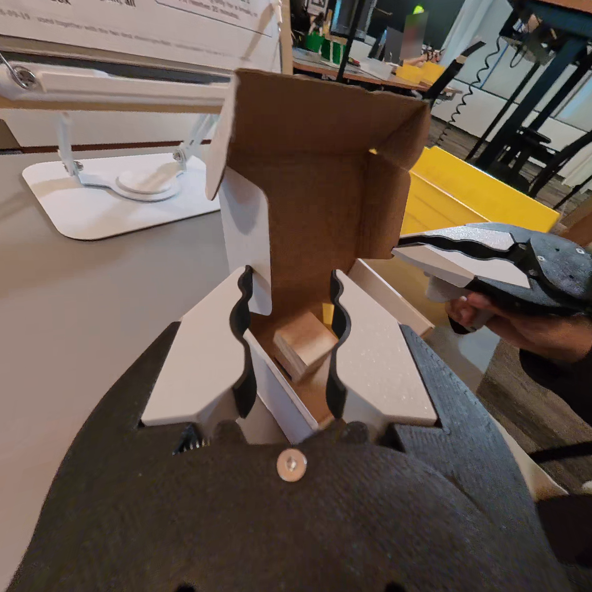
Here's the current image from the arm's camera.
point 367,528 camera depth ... 42 millimetres
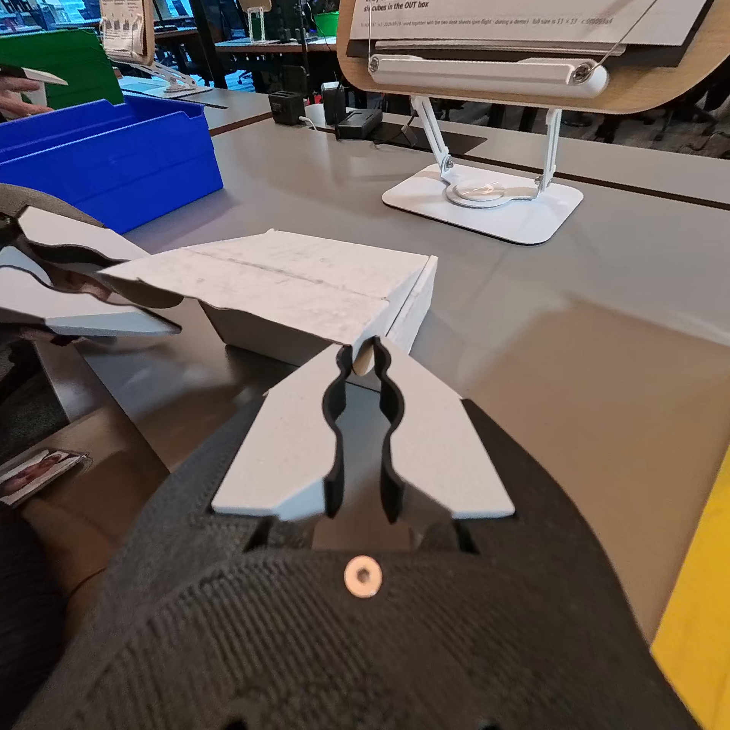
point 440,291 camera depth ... 297 millimetres
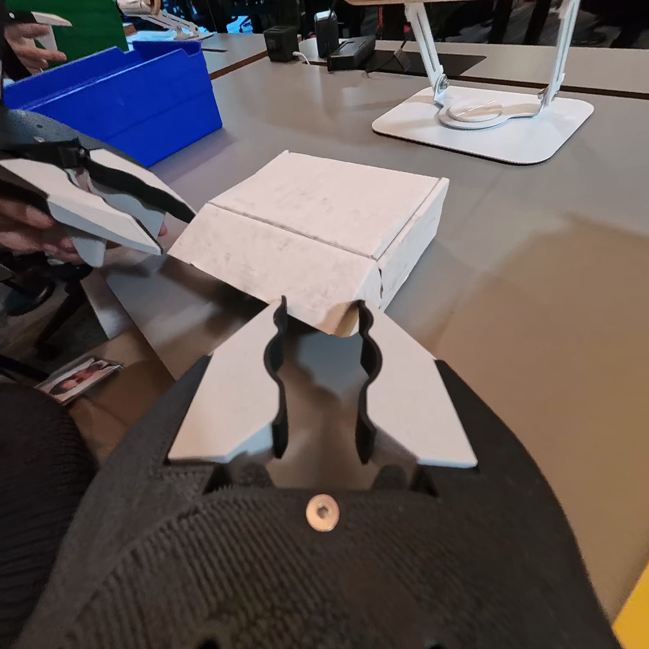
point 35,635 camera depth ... 40 millimetres
